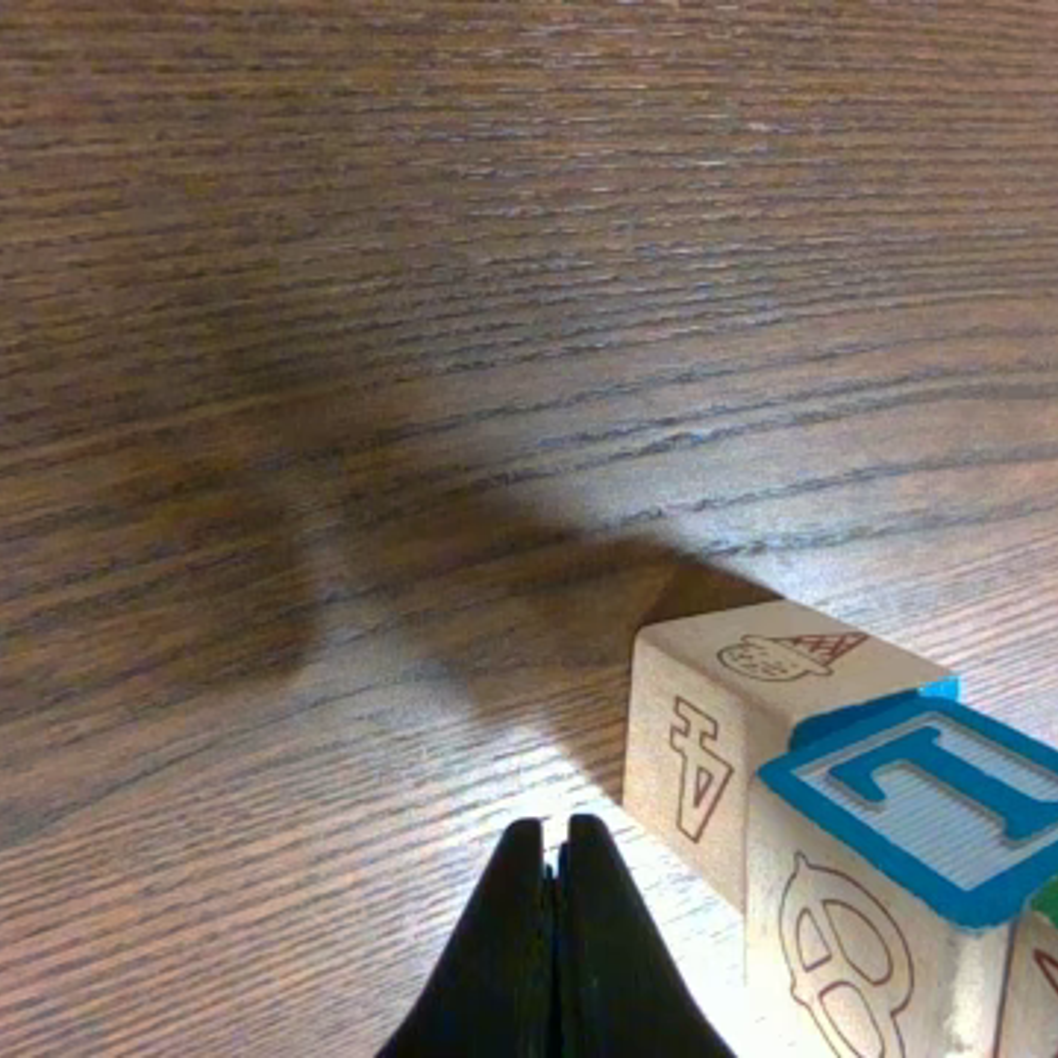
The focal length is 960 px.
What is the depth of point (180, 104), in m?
0.088
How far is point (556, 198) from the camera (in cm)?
11.0
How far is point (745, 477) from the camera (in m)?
0.135
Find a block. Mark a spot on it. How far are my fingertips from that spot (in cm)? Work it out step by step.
Where the fingertips would meet: pixel (554, 869), depth ≈ 9.5 cm
Block: pixel (924, 812), depth ≈ 9.6 cm
Forward = object depth - fingertip depth = 9.6 - 9.5 = 0.1 cm
Right of the fingertips ≈ 3.7 cm
Down from the fingertips ≈ -0.5 cm
Straight-line distance = √(forward² + right² + down²) = √(0.1² + 3.7² + (-0.5)²) = 3.7 cm
